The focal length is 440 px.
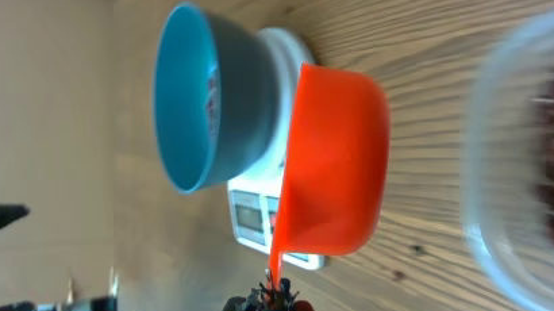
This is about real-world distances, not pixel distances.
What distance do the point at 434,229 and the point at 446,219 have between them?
0.012 metres

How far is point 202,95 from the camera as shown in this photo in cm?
47.5

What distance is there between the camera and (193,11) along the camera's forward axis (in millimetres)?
391

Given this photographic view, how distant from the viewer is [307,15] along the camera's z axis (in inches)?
15.87

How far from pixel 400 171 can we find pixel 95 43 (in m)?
0.954

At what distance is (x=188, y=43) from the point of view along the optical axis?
0.443 meters

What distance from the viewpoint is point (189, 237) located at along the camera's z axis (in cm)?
67.4

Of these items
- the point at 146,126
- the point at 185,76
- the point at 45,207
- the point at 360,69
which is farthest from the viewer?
the point at 45,207

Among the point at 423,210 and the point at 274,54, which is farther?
the point at 274,54

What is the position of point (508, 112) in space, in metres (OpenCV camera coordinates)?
(0.096, -0.018, 0.180)

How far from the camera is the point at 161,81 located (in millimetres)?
460

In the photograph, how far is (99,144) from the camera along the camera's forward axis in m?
1.101

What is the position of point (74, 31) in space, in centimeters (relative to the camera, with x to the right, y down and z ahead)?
(-47.0, -28.8, 102.6)

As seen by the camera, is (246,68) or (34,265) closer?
(246,68)

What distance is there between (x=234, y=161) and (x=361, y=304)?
0.154 meters

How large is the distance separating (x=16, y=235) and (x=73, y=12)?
1.749ft

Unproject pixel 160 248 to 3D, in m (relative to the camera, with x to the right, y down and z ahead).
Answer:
(-0.215, 0.170, 0.807)

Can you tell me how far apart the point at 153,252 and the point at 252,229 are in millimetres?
445

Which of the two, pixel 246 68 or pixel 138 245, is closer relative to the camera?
pixel 246 68

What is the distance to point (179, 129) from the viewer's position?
1.531 ft

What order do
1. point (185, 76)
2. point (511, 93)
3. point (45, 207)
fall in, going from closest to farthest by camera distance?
1. point (511, 93)
2. point (185, 76)
3. point (45, 207)

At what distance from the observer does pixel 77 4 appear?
1018mm

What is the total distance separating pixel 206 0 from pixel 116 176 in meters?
0.634
